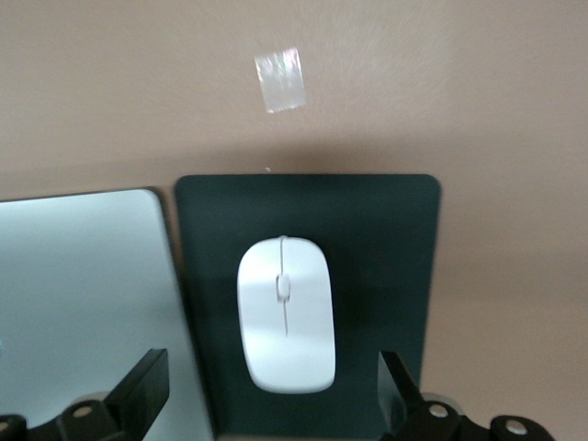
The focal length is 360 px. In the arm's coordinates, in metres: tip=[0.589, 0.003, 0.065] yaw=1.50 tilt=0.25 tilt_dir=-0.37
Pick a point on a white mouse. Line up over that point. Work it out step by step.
White mouse: pixel (282, 279)
Where the gripper would land: (287, 293)
Offset right in the picture ≈ -0.002 m
Offset up in the picture ≈ 0.009 m
Picture right, in the arm's axes = (cos(yaw), sin(yaw)) = (cos(1.50), sin(1.50)) = (0.071, 0.997)
Picture up, in the arm's axes = (-sin(yaw), cos(yaw)) = (-0.997, 0.071)
Move = offset right × picture right + offset up × picture up = -0.002 × (0.071, 0.997) + 0.009 × (-0.997, 0.071) = (-0.009, -0.001) m
Target = tip + move = (0.589, 0.003) + (-0.009, -0.001) = (0.580, 0.002) m
Length of the move = √((-0.009)² + (-0.001)²) = 0.009 m
Already lined up (within 0.02 m)? 0.009 < 0.02, so yes
